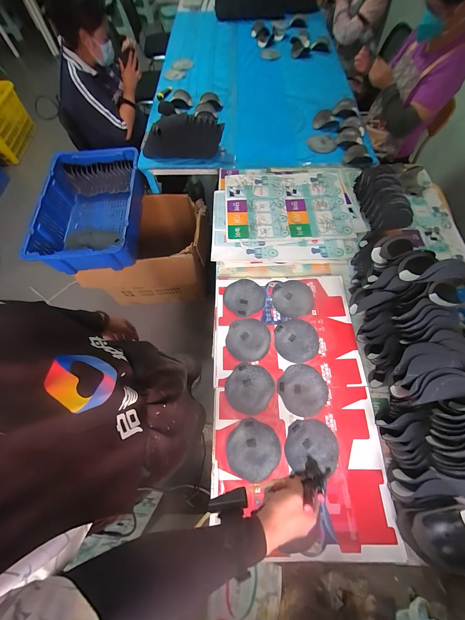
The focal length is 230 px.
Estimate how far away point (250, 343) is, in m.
0.763
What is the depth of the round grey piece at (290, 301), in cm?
82.5
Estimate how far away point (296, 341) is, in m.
0.760
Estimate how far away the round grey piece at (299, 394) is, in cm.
69.9
